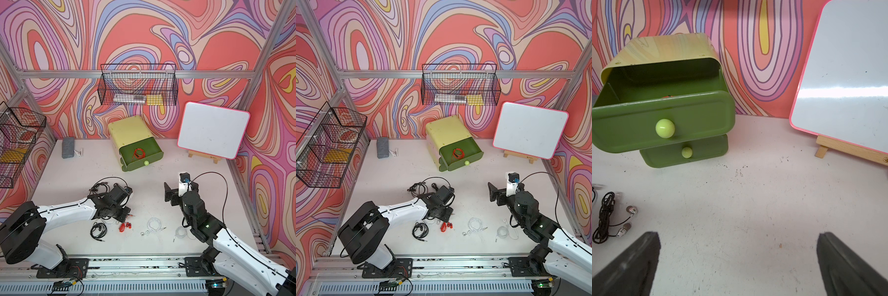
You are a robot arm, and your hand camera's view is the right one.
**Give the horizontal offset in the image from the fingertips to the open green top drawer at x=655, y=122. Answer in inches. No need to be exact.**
5 inches to the left

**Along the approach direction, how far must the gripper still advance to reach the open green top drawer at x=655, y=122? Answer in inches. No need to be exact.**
6 inches

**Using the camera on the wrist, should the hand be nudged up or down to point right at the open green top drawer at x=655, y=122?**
Up

